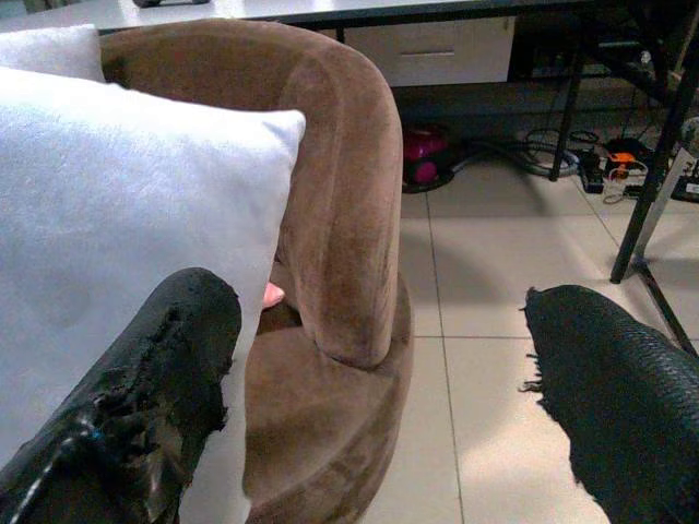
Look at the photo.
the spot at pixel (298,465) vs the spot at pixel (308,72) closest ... The spot at pixel (298,465).
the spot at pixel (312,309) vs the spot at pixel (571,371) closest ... The spot at pixel (571,371).
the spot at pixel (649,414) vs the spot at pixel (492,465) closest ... The spot at pixel (649,414).
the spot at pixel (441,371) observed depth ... 103.6 cm.
